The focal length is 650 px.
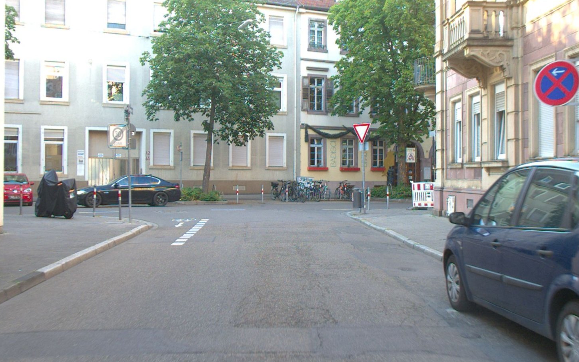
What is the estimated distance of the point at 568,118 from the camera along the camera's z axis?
42.4 ft

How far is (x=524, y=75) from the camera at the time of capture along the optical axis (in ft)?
48.0

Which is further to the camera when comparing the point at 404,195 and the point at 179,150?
the point at 404,195

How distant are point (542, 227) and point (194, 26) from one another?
1203 inches

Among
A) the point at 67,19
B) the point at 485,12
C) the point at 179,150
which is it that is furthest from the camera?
the point at 67,19

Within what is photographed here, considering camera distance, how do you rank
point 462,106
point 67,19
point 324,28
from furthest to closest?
point 324,28 → point 67,19 → point 462,106

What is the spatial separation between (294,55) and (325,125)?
4.96m

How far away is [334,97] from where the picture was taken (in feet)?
132

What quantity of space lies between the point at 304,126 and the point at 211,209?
16.9m

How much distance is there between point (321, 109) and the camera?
44.0 metres

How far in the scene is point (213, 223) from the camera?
2000cm

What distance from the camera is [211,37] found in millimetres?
33549

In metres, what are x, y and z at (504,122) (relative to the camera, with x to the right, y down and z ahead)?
(5.54, -1.44, 16.64)

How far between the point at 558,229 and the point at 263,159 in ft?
121

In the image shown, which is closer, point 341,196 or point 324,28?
point 341,196

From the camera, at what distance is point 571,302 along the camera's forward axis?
4.97 m

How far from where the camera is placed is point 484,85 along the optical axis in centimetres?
1683

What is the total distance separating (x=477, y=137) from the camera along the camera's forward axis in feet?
61.9

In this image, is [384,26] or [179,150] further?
[384,26]

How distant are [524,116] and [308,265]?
22.6 feet

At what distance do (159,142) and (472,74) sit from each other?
84.3 feet

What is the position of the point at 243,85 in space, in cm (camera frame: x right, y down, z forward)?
(-240, -476, 3348)

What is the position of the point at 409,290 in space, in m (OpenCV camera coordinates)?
(1.57, 1.37, 8.52)
